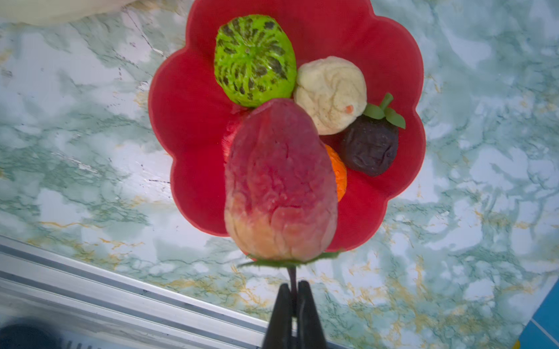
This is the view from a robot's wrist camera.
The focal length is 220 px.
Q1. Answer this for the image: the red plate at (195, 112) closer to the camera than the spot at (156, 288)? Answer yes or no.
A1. Yes

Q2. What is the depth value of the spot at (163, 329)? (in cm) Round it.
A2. It's 30 cm away.

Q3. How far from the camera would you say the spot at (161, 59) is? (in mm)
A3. I'd say 225 mm.

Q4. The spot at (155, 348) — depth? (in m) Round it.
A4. Approximately 0.30 m.

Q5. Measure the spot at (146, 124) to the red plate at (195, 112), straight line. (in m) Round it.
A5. It comes to 0.06 m.

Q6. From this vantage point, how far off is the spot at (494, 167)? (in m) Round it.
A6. The depth is 0.28 m.

